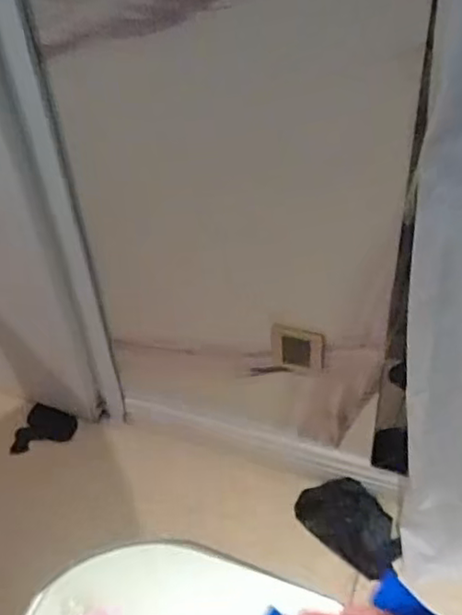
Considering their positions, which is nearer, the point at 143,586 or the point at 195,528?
the point at 143,586

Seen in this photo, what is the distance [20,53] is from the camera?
36.05 inches

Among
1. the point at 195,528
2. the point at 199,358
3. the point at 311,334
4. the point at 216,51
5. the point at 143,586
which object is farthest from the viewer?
the point at 195,528

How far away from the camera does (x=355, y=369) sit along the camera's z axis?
1.081 metres

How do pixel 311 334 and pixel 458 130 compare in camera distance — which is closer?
pixel 458 130

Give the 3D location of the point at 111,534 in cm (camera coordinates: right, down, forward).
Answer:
(-28.5, 54.4, 148.6)

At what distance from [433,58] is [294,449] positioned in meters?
0.764

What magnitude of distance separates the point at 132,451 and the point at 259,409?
14.60 inches

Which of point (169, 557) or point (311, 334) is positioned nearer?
point (169, 557)

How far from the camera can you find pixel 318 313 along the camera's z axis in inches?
41.57

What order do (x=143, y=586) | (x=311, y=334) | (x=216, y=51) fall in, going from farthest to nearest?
(x=311, y=334) → (x=216, y=51) → (x=143, y=586)

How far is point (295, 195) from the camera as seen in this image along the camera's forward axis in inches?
40.47

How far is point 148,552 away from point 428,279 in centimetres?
53.2

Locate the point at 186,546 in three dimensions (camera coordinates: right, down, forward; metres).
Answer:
(-0.039, 0.209, 0.545)

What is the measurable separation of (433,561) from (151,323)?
2.145 ft

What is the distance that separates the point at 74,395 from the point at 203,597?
2.987ft

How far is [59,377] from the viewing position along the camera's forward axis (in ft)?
4.426

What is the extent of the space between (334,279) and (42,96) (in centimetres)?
53.1

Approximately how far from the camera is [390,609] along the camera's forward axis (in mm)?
468

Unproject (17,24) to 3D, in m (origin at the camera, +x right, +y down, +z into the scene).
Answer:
(-0.290, -0.381, 0.885)

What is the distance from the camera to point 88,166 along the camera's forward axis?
3.641 ft

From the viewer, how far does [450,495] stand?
1061 mm

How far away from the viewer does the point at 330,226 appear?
41.18 inches
